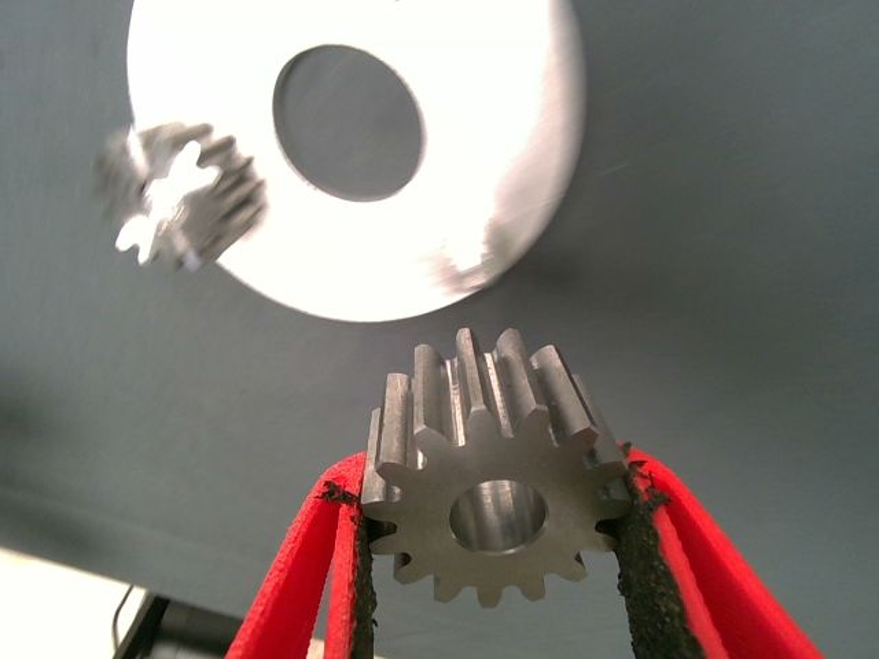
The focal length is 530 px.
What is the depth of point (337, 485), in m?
0.08
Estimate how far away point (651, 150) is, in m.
0.17
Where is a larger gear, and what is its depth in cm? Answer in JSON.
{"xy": [496, 467], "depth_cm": 7.7}
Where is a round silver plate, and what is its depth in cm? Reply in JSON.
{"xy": [489, 69], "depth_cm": 15.0}
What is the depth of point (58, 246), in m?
0.20
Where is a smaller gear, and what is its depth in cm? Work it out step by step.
Pixel: (184, 195)
Edges: (172, 123), (193, 268)
Size in the image = sqrt((193 - 172)^2 + (268 - 123)^2) = 147 px
Physical size: about 4.1 cm
Distance from the camera = focal length * physical size / size in the image = 530 * 4.1 / 147 = 14.8 cm
